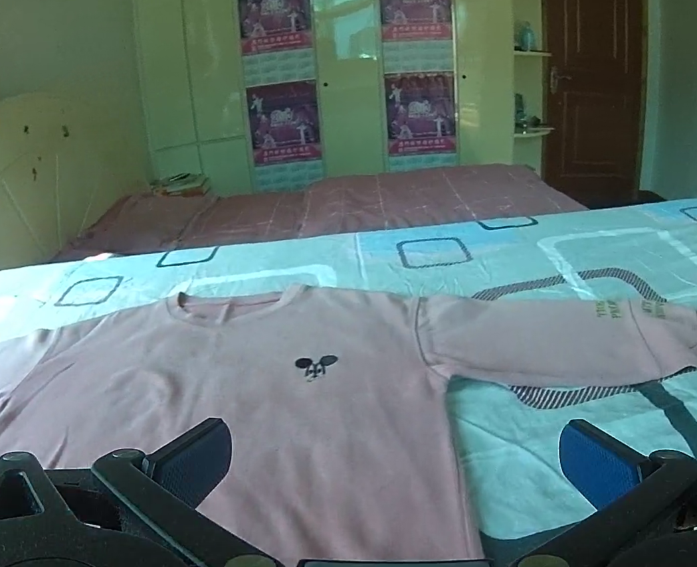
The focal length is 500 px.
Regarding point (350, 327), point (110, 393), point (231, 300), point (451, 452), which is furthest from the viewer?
point (231, 300)

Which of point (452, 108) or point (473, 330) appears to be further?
point (452, 108)

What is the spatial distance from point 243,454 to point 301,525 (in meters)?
0.09

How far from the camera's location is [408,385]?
44.6 centimetres

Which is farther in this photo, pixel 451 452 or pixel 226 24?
pixel 226 24

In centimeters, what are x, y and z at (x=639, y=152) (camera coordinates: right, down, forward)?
(203.8, -96.0, 301.7)

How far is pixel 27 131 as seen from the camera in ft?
4.64

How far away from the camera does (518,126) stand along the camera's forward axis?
2.75m

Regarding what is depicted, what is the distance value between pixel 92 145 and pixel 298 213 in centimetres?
98.8

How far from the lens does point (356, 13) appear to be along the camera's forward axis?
231.0 cm

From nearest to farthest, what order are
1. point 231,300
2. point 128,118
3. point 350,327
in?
point 350,327 < point 231,300 < point 128,118

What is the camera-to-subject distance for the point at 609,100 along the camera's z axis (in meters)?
2.86

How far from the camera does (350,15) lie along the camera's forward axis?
231.4 centimetres

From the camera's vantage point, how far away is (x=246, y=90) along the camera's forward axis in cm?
247.1

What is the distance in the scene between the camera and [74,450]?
15.70 inches

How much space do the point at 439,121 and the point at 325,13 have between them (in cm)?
84.8

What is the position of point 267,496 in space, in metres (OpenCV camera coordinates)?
(-0.063, 0.158, 0.348)

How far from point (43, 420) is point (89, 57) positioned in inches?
79.26

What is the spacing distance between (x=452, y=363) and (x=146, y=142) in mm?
2554

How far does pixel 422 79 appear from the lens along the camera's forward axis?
2472mm

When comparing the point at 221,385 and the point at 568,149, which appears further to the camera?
the point at 568,149

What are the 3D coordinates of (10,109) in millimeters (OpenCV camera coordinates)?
(-1139, -581, 1308)

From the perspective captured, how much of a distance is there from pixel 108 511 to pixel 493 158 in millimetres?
2814
